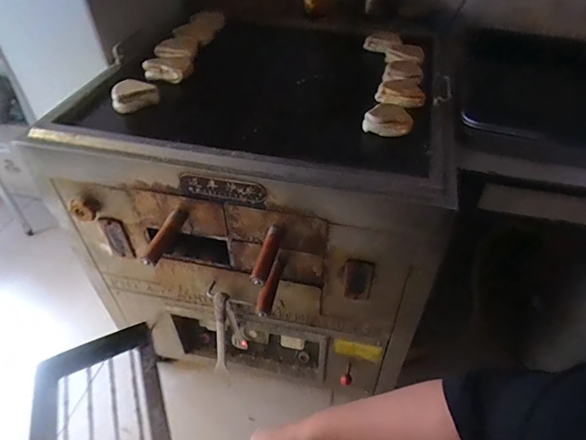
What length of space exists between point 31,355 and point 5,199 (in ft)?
2.506

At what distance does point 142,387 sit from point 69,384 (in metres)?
0.120

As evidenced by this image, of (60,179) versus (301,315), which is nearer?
(60,179)

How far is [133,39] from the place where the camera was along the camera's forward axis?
107.9 cm

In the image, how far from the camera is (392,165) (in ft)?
3.178

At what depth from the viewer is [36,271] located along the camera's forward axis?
213.0cm

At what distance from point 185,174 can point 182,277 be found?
1.103 ft

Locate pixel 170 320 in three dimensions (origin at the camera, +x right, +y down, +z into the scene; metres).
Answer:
(-0.354, 0.290, 1.237)

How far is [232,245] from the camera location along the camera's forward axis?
0.898 metres

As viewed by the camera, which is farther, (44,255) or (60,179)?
(44,255)

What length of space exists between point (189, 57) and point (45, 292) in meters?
1.598

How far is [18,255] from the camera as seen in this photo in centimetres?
210.3

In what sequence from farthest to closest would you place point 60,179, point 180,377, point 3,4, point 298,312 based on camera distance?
point 180,377
point 3,4
point 298,312
point 60,179

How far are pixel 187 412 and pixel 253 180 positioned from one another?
3.285 ft

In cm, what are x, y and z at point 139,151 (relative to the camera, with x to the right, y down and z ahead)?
(-28.7, -12.9, 80.7)

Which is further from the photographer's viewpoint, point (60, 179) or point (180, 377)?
point (180, 377)

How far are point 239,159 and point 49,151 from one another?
38.5 centimetres

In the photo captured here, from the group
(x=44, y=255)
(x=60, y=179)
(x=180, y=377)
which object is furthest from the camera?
(x=44, y=255)

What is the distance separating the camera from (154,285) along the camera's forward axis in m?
1.106

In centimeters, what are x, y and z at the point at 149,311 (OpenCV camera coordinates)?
(-40.6, 25.9, 121.9)

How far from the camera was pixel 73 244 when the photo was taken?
3.491 ft

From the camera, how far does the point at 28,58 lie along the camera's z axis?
1231mm

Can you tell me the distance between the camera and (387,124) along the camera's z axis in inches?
35.94
